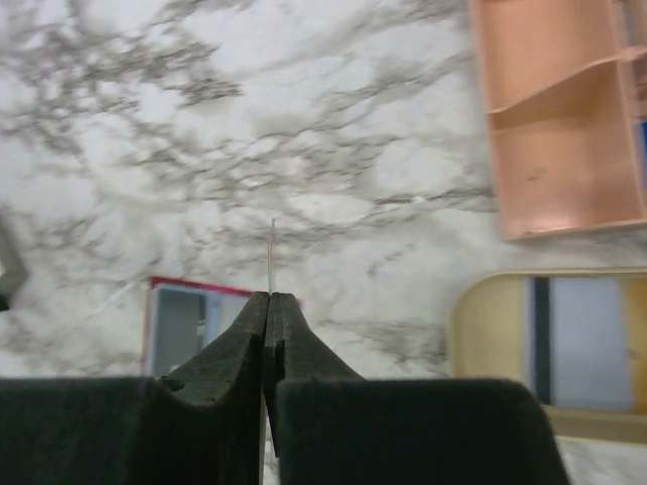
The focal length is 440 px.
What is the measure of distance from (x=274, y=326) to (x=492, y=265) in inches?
10.04

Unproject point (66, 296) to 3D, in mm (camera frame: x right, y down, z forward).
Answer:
(-286, 60, 465)

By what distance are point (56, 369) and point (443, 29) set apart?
1.679 ft

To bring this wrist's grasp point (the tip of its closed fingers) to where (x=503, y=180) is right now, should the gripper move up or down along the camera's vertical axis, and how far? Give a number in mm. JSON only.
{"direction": "up", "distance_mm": 64}

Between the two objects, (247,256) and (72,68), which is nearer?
(247,256)

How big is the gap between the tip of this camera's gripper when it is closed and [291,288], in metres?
0.229

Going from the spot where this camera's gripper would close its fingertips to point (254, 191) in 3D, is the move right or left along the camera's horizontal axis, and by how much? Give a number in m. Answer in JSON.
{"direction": "left", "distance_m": 0.045}

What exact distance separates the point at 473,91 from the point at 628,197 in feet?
0.455

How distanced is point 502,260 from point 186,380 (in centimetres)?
29.2

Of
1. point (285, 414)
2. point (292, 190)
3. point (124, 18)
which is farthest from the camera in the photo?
point (124, 18)

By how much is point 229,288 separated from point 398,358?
0.521ft

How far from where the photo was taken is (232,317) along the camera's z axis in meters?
0.389

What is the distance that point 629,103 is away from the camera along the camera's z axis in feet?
0.737

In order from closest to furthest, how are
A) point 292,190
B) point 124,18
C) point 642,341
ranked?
point 642,341 → point 292,190 → point 124,18

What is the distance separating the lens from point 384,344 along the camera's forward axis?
348 mm

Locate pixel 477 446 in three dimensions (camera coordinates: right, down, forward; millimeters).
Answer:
(11, 14, 31)

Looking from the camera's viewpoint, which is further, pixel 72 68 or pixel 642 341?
pixel 72 68

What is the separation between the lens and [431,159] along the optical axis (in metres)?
0.341

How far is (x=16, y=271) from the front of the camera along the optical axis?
475mm

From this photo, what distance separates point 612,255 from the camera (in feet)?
0.984

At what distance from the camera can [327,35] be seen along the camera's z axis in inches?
14.69

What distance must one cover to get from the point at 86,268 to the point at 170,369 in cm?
15.5

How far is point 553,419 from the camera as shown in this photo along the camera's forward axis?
0.290 m

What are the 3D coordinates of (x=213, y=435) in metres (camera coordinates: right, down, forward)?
(-0.013, 0.022, 0.049)

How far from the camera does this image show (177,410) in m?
0.038

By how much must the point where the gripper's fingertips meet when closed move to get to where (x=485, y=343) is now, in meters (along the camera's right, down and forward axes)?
(0.132, 0.052, 0.171)
